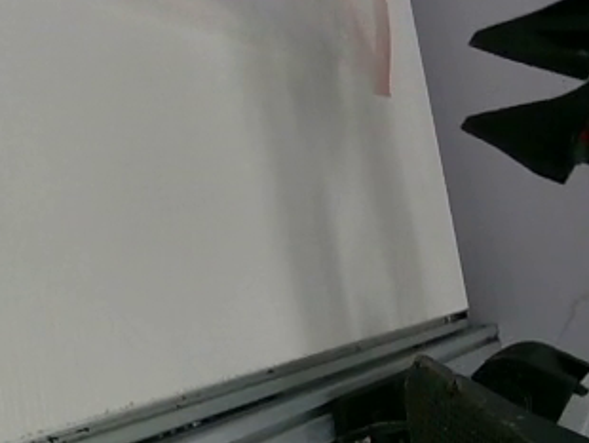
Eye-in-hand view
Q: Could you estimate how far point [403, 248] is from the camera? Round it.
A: 0.75 meters
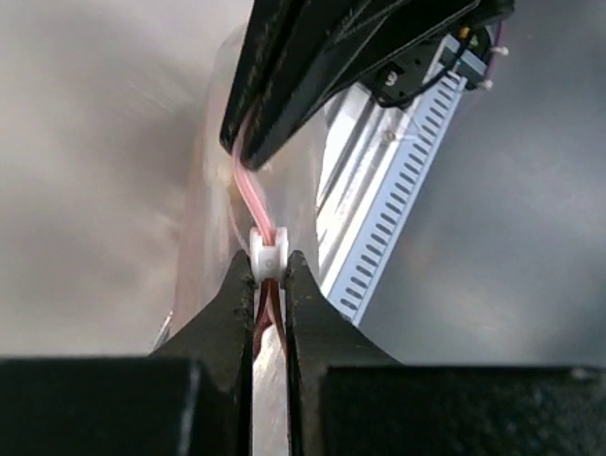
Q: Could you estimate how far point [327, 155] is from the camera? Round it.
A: 0.50 meters
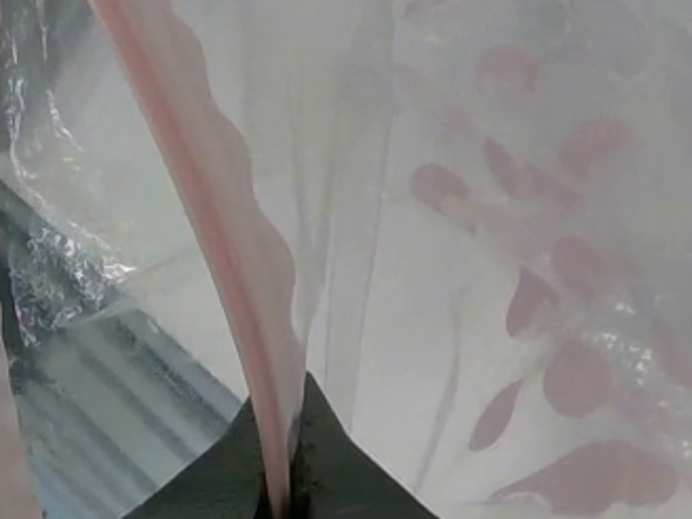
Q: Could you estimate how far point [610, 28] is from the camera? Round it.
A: 0.36 meters
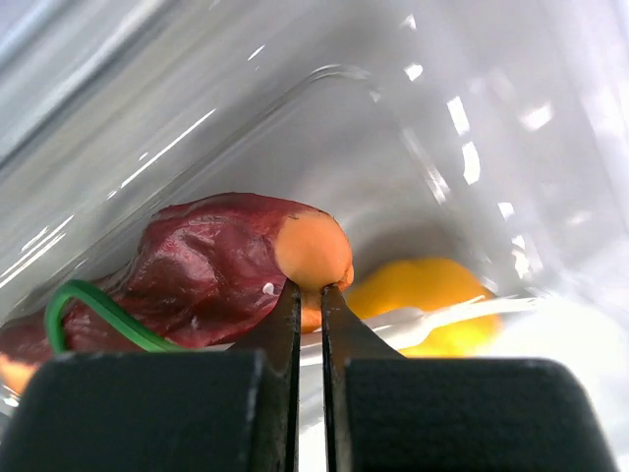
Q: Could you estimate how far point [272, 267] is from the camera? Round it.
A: 0.14 meters
